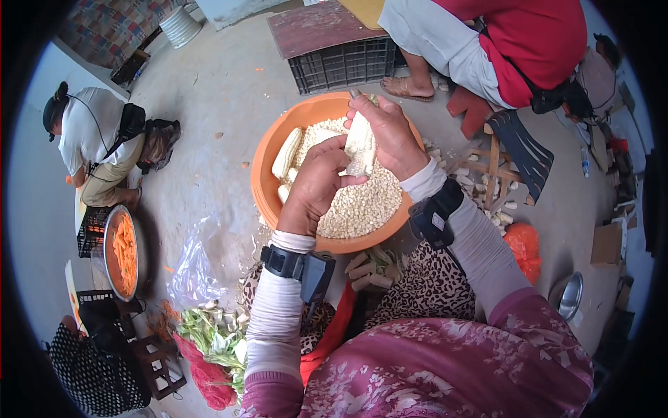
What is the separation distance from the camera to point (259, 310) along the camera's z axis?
0.253 metres

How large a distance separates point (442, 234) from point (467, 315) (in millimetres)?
244

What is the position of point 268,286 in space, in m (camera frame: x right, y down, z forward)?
(-0.089, 0.110, 0.259)

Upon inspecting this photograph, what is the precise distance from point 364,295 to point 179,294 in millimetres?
713

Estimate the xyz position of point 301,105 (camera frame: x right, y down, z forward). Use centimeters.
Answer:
(-11.0, -32.1, 64.6)

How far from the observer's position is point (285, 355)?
224mm

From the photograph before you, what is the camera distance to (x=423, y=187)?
258 millimetres

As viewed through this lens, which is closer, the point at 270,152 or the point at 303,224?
the point at 303,224

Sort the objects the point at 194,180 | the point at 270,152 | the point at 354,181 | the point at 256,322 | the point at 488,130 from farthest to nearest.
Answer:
the point at 194,180, the point at 270,152, the point at 488,130, the point at 354,181, the point at 256,322

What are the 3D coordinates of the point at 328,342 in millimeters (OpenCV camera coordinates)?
(-12, 256, 335)

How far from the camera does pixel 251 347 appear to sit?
0.760ft

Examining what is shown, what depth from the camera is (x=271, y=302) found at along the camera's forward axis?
9.96 inches

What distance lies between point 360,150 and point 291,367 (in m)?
0.312

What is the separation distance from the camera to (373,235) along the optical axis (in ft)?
2.015

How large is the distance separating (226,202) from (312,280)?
0.718 metres

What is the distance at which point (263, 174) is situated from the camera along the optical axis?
61.5 cm

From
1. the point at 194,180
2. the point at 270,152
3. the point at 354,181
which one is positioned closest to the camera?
the point at 354,181

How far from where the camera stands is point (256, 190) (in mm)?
582

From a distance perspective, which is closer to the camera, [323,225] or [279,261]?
[279,261]

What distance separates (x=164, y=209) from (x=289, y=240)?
103.4 cm

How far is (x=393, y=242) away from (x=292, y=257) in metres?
0.527

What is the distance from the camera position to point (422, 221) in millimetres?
230

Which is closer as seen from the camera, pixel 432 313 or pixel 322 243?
pixel 432 313
